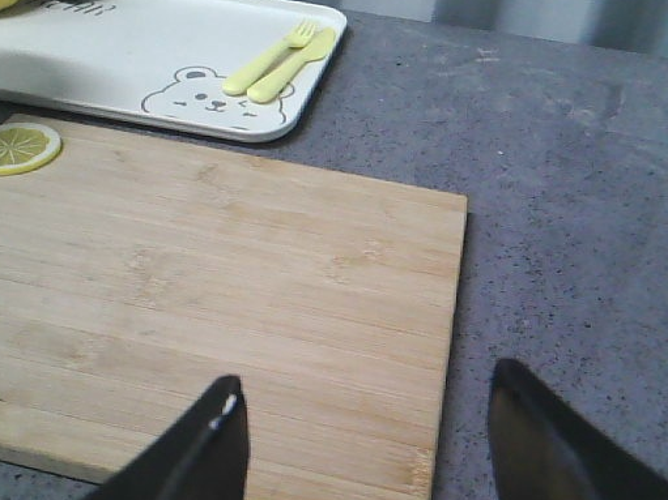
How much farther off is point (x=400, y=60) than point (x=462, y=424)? 30.6 centimetres.
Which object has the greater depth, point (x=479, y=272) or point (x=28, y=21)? Point (x=28, y=21).
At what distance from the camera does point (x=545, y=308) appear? 37.4 centimetres.
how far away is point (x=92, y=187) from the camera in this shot 41.1 centimetres.
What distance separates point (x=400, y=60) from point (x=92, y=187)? 33.1 centimetres.
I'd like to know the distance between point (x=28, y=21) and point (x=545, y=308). 53.3 centimetres.
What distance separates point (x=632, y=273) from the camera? 40.3 centimetres.
